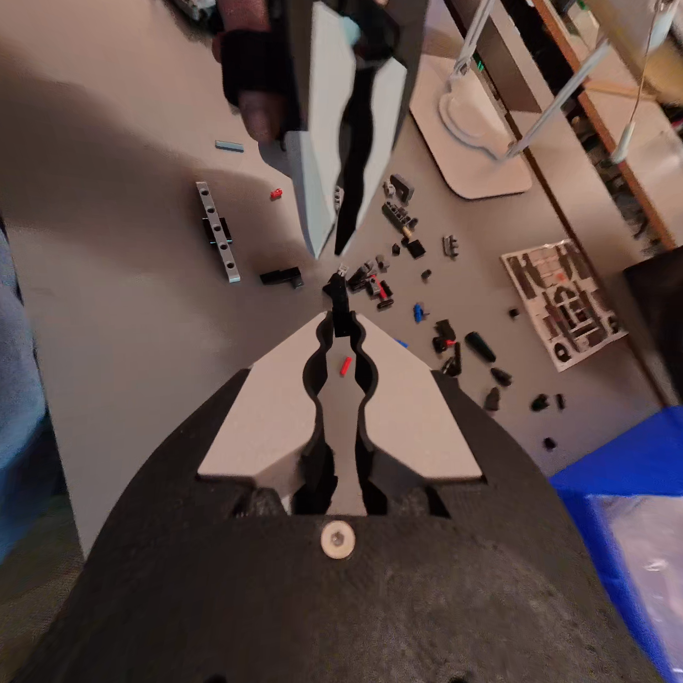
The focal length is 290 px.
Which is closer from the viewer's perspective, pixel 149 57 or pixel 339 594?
pixel 339 594

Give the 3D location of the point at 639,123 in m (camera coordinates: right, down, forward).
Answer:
(1.435, -1.046, 1.378)

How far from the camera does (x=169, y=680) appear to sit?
0.118 feet

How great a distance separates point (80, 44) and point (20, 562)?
47.09 inches

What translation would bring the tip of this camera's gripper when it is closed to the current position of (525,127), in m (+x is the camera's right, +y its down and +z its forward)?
(0.290, -0.322, 0.299)

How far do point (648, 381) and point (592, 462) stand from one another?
0.682ft

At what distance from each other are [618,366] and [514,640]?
0.463 meters

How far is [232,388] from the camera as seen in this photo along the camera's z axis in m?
0.086

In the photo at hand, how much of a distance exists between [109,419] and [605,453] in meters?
0.421

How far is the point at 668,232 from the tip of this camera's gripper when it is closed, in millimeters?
1708

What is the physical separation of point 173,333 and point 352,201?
14.8cm

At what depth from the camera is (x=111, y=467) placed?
0.547 feet

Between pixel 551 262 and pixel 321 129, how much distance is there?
1.228ft

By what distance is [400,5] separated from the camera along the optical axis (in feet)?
0.433

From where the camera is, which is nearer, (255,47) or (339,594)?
(339,594)

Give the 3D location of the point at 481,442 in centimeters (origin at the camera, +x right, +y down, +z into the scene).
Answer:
(3.5, 2.5, 7.1)

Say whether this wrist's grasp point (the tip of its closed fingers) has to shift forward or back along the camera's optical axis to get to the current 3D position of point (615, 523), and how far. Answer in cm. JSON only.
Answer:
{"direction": "forward", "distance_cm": 7.6}

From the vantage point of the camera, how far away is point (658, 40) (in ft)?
0.698

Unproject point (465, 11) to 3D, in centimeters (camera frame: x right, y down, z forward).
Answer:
(21.0, -55.6, 48.3)

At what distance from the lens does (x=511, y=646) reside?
39 millimetres

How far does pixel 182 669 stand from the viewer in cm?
3.7

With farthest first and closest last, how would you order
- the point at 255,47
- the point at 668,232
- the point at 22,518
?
the point at 668,232, the point at 22,518, the point at 255,47

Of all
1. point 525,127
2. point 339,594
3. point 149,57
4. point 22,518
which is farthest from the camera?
point 525,127

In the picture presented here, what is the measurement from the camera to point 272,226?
24.7 cm

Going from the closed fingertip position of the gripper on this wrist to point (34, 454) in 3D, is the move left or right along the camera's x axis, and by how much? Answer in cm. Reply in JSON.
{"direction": "left", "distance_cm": 18.1}

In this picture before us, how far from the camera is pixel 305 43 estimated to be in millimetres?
112
